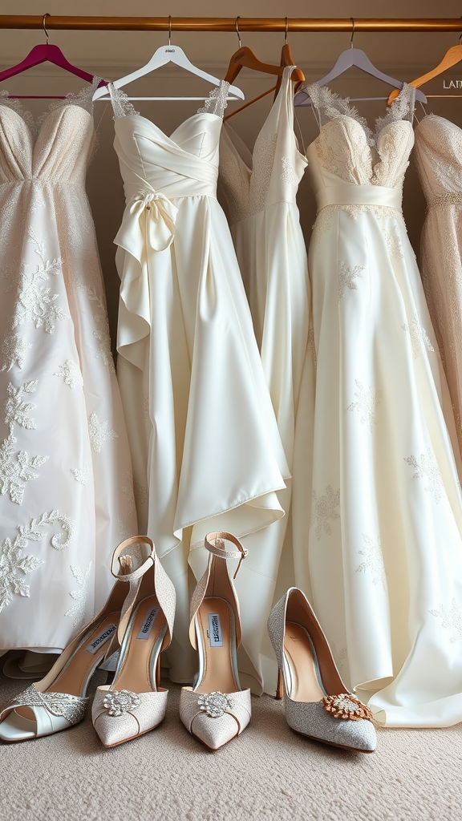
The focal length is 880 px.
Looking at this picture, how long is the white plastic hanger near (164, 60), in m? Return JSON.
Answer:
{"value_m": 0.40}
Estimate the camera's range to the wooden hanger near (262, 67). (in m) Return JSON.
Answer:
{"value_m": 2.56}
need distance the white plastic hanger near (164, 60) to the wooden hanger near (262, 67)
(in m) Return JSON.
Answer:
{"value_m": 0.29}
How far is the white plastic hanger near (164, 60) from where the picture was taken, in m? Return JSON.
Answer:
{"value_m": 2.51}
